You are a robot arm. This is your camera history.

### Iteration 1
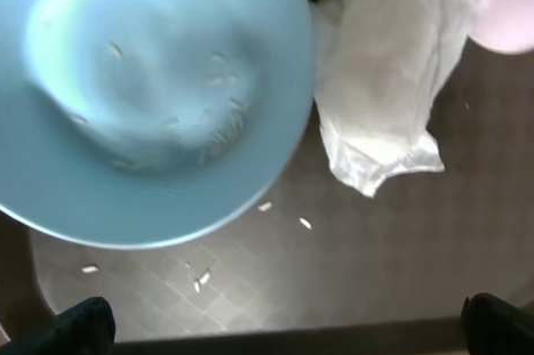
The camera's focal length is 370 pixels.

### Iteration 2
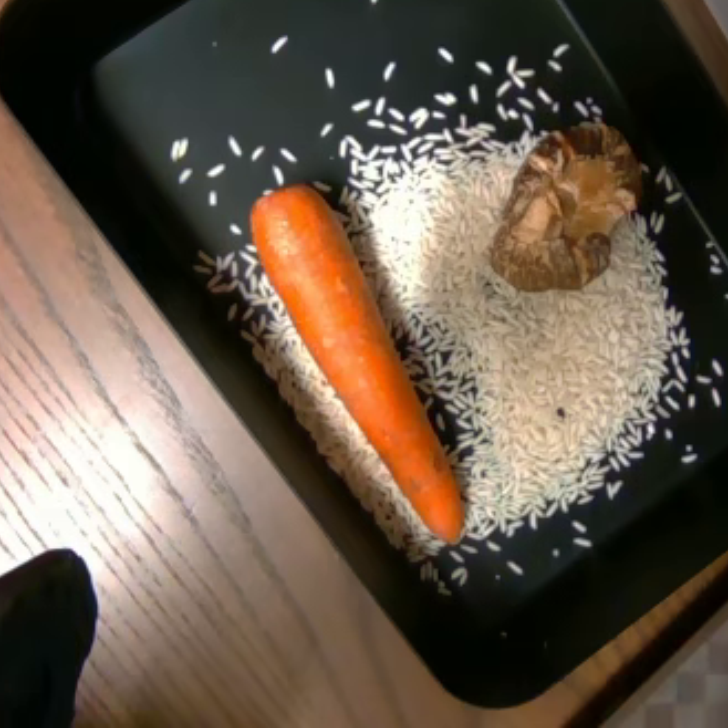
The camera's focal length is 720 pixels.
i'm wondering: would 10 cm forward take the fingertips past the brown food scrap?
no

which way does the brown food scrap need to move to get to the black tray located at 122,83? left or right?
left

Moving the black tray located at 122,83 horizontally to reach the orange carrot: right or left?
right

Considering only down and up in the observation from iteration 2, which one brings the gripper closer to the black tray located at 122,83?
up

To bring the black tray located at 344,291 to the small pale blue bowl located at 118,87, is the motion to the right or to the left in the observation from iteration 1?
left

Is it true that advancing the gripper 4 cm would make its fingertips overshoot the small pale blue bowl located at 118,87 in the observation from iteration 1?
no

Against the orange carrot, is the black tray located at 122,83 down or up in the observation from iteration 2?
up

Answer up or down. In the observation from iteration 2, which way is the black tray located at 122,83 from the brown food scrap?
up

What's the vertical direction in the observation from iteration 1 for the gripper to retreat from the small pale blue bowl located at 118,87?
down

